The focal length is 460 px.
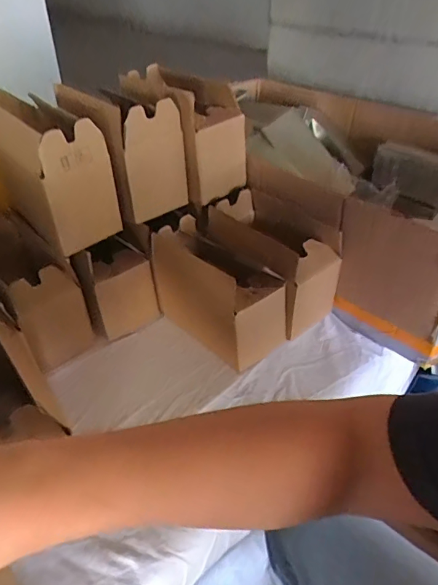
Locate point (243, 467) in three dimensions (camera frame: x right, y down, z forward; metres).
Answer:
(0.015, 0.105, 0.276)

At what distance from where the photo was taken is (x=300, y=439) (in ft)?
0.940

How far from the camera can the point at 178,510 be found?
10.19 inches

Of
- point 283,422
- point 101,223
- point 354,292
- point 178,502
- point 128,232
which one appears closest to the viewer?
point 178,502

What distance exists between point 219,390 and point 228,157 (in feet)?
1.271

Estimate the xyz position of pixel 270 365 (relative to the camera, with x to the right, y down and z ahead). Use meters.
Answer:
(0.072, 0.102, 0.645)

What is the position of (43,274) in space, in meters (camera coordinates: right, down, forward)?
(-0.236, -0.024, 0.620)

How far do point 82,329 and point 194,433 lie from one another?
17.19 inches

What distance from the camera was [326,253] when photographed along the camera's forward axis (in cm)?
65.4

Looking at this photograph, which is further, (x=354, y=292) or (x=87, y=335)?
(x=354, y=292)

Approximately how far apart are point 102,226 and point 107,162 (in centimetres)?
8.1

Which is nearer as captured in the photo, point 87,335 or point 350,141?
point 87,335

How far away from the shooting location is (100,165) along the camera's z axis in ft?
1.883

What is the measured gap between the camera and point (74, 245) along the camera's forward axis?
0.592 m

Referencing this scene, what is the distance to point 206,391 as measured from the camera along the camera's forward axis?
0.625 m

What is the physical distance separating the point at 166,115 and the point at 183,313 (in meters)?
0.268

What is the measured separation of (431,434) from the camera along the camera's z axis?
11.21 inches

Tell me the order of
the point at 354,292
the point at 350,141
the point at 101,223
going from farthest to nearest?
the point at 350,141 → the point at 354,292 → the point at 101,223

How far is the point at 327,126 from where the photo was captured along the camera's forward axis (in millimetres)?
996

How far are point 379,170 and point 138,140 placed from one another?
18.17 inches

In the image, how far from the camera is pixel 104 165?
1.892 feet

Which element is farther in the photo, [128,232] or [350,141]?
[350,141]

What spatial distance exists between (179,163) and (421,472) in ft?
1.797
